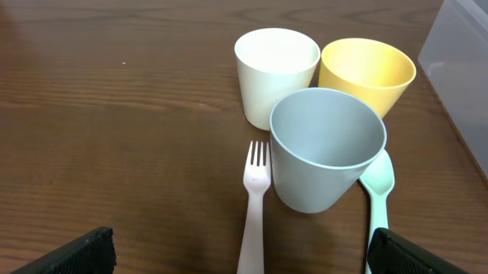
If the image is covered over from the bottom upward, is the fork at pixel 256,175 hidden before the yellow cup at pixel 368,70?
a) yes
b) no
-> a) yes
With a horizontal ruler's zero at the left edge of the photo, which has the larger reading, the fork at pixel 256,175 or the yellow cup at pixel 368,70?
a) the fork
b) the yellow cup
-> b) the yellow cup
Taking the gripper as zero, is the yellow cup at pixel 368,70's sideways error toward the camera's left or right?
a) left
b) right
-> b) right
